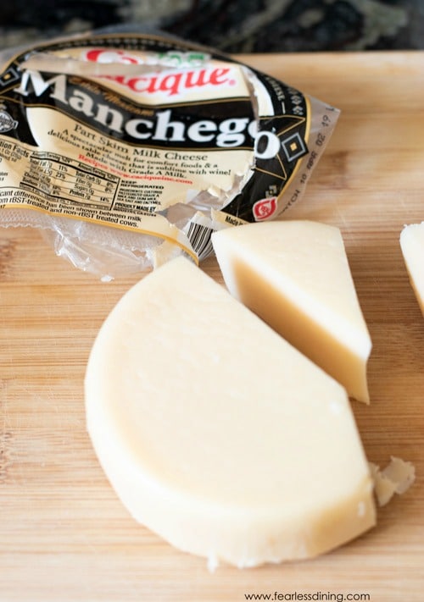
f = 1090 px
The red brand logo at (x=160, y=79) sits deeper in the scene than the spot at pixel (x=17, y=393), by seven centimetres.
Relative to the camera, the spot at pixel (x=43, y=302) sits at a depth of thirty-seven centimetres.
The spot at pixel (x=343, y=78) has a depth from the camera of forty-three centimetres.
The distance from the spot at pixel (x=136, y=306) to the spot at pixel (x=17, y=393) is five centimetres.
